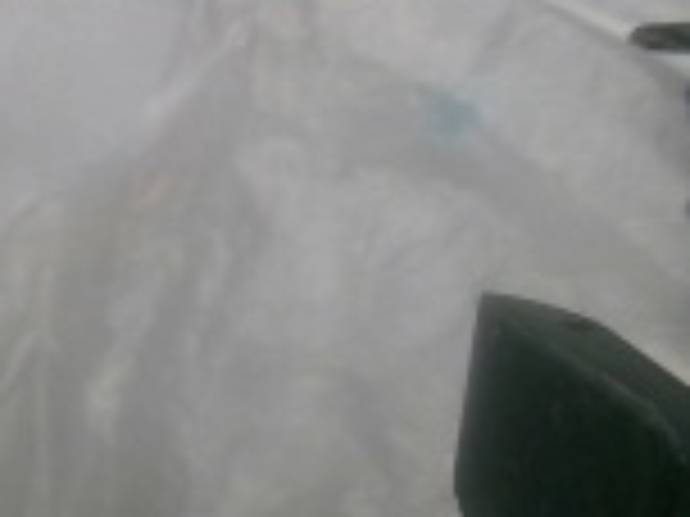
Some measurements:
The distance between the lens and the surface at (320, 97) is 0.181 m.
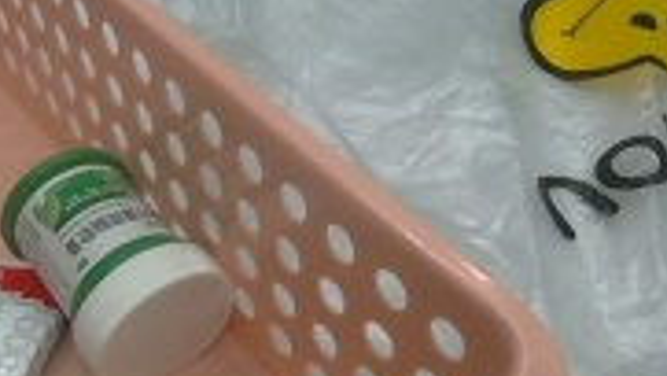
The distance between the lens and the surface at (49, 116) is 0.267 m.
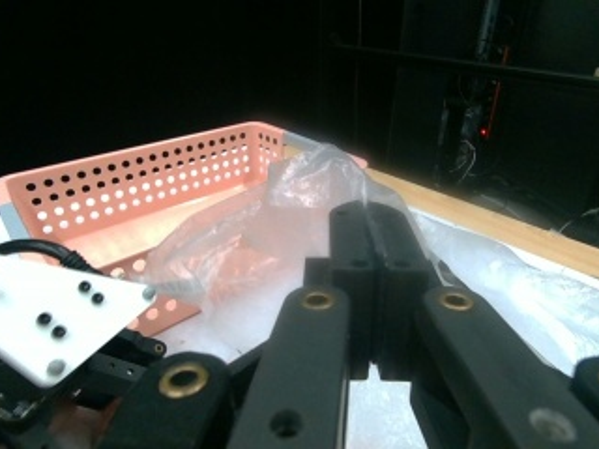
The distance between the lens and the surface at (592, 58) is 1.520 m.
